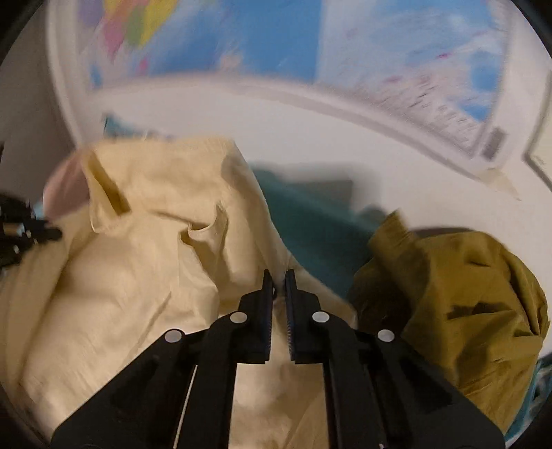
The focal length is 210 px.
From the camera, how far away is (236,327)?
0.069 meters

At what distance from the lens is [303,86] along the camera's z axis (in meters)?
0.130

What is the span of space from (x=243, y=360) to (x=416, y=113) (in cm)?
15.9

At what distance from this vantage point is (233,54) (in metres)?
0.130

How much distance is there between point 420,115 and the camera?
96mm

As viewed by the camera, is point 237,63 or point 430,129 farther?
point 237,63

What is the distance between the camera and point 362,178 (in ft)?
0.543

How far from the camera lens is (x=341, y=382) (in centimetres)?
4.4

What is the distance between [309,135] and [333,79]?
0.184 feet

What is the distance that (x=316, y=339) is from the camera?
68mm

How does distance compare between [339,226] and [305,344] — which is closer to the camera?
[305,344]

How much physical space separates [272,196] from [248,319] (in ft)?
0.486

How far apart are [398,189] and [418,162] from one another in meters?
0.032

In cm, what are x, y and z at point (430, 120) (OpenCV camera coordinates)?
(9.6, -6.9, 9.4)

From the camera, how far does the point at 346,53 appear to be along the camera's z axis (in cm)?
9.2

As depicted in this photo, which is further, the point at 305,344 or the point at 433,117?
the point at 433,117

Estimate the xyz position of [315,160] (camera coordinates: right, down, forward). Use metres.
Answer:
(0.033, -0.061, 0.181)

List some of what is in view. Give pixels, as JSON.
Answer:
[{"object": "olive-green garment", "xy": [466, 304]}]
